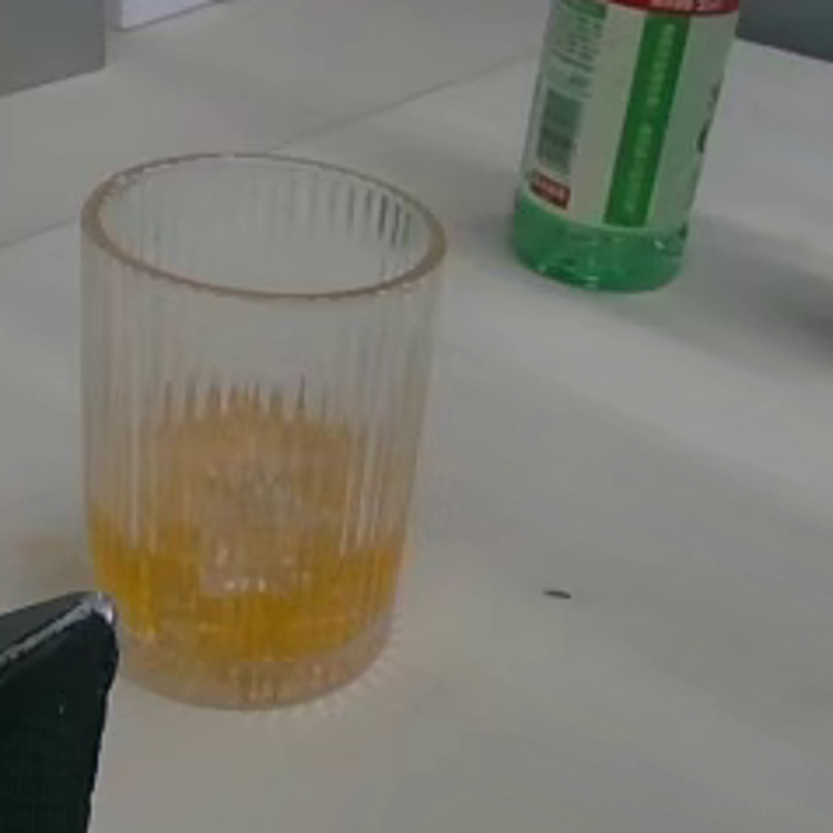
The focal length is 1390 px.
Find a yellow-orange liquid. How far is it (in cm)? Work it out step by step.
Pixel: (253, 561)
Endpoints: (92, 558), (400, 558)
Size in the image = 400 - 92 = 308 px
Real size: about 6.5 cm
Distance = focal length * real size / size in the image = 1390 * 6.5 / 308 = 29.3 cm
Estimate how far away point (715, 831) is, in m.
0.286
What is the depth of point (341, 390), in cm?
26.2
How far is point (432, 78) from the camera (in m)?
0.655
